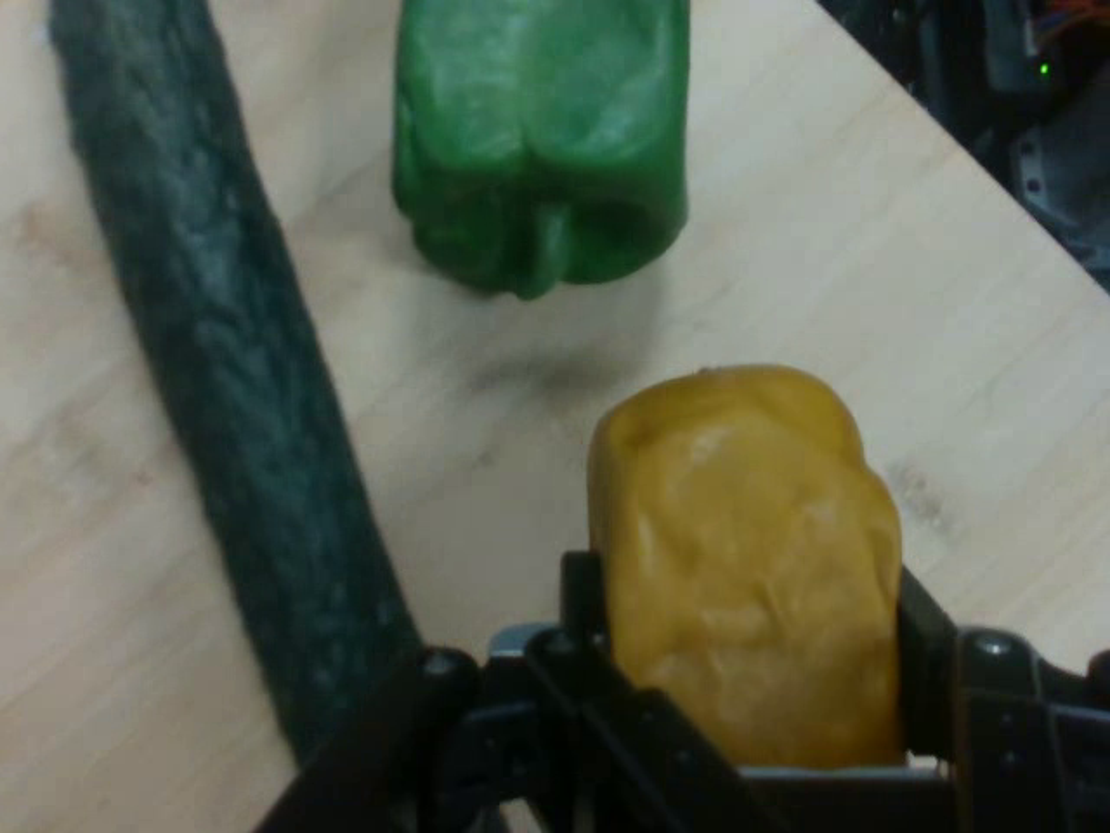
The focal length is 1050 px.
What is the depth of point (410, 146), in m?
0.216
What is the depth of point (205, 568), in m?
0.254
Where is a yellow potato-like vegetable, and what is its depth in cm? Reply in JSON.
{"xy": [746, 533], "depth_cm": 15.3}
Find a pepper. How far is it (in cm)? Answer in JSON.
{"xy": [541, 108], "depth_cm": 21.2}
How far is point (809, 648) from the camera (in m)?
0.147
